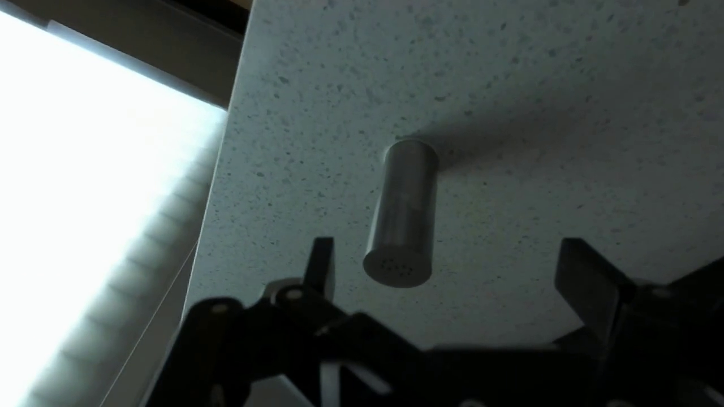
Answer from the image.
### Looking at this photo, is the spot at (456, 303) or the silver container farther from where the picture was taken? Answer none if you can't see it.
spot at (456, 303)

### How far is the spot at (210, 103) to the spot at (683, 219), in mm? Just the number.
903

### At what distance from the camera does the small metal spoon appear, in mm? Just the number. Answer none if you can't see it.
none

